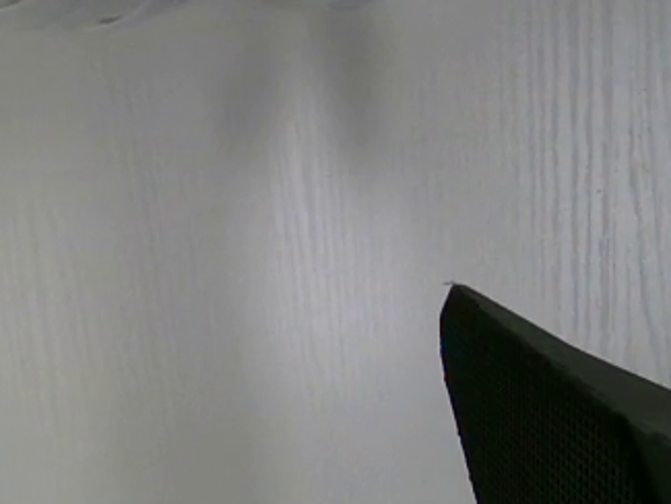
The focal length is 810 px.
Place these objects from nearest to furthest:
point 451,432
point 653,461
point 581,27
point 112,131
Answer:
point 653,461, point 581,27, point 112,131, point 451,432

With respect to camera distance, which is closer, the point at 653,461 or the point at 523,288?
the point at 653,461

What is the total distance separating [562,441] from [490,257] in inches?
7.85

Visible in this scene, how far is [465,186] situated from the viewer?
29.6 cm

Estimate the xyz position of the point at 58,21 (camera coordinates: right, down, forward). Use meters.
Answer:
(-0.074, -0.062, 0.206)

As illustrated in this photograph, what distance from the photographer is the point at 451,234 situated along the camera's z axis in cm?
30.1

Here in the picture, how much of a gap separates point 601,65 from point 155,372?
203mm

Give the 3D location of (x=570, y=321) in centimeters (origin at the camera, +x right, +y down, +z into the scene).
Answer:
(8.3, 2.4, 30.8)

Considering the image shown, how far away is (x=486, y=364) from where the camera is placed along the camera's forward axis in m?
0.13

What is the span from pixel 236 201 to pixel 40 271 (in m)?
0.09

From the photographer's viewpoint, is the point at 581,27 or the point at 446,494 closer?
the point at 581,27

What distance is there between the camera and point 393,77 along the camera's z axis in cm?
28.7

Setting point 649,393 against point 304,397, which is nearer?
point 649,393

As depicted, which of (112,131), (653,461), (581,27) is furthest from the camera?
(112,131)

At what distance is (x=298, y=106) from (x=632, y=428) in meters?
0.22

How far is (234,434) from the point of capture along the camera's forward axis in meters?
0.34

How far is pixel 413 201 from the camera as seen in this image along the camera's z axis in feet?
0.98

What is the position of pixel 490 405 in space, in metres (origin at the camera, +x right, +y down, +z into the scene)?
(0.023, 0.024, 0.132)

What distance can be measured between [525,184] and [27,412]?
0.739 ft

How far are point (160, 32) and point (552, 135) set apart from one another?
143 mm

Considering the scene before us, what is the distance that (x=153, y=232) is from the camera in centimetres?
31.1

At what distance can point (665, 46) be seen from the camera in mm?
277

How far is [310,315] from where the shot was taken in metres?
0.32
